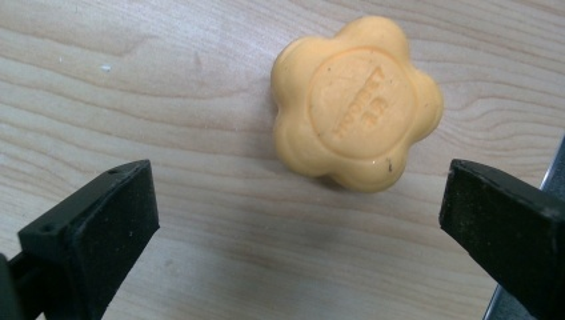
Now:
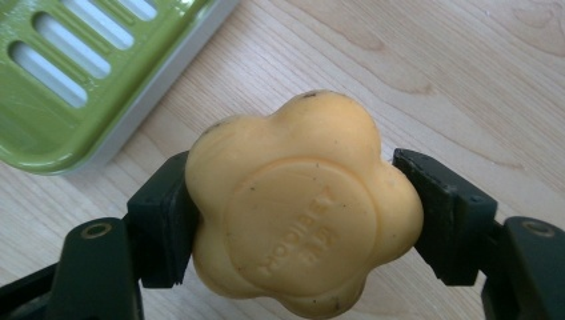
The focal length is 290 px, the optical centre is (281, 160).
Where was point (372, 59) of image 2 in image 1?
out of view
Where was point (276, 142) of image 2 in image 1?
moved
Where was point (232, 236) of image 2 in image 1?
moved
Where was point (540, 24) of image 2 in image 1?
out of view
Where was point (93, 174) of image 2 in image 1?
out of view
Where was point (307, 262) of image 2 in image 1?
moved
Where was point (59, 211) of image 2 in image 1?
out of view
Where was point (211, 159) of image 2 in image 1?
moved
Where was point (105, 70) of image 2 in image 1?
out of view
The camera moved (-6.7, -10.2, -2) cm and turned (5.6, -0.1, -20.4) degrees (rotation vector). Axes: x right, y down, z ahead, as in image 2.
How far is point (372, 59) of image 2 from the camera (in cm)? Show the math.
In image 1: out of view, so can't triangulate
Estimated depth ≈ 14.5 cm
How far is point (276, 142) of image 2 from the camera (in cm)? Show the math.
In image 1: it moved, so can't triangulate
Estimated depth ≈ 6.4 cm
